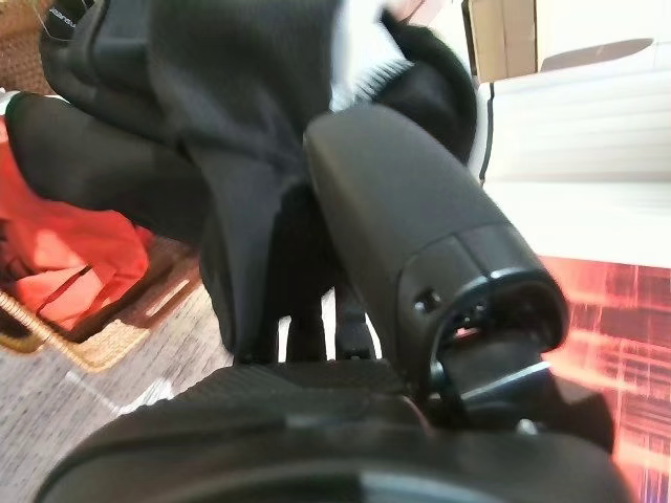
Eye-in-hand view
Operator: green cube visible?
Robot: no
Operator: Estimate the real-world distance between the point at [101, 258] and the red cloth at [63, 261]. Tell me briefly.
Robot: Somewhere around 4.0 centimetres.
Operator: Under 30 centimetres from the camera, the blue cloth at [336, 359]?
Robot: This image doesn't seem to have a blue cloth in it.
